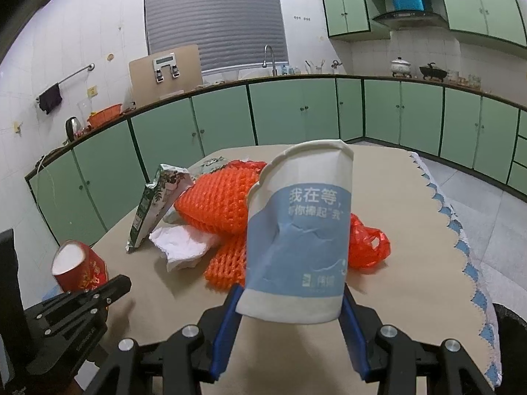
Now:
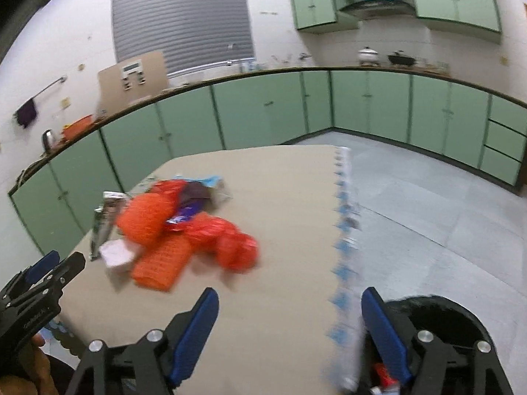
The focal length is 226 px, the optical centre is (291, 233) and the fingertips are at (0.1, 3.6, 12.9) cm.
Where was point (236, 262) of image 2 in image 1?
[368, 260]
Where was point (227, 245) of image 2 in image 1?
[362, 238]
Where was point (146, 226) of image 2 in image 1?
[231, 208]
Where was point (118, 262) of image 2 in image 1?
[185, 255]
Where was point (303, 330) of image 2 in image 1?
[457, 332]
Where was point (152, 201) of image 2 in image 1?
[239, 177]
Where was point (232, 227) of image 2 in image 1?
[357, 220]
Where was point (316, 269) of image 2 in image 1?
[447, 269]
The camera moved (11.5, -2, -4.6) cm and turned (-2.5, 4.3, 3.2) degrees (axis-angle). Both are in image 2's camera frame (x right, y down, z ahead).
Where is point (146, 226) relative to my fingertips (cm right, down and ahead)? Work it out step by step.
Match in image 1: (231, 208)
Lens distortion: too large to triangulate
Estimated depth ≈ 23.6 cm
Right of the camera ≈ -17.9 cm
Down from the camera ≈ -0.8 cm
Offset = (right, down, depth) − fingertips = (-17.9, -0.8, 23.6) − (0.1, 3.6, 12.9) = (-18.0, -4.4, 10.7) cm
Between the fingers? no
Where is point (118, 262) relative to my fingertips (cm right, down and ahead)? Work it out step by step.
Match in image 1: (185, 255)
Lens distortion: too large to triangulate
Estimated depth ≈ 22.8 cm
Right of the camera ≈ -22.4 cm
Down from the camera ≈ 3.8 cm
Offset = (right, down, depth) − fingertips = (-22.4, 3.8, 22.8) − (0.1, 3.6, 12.9) = (-22.5, 0.2, 9.9) cm
Between the fingers? no
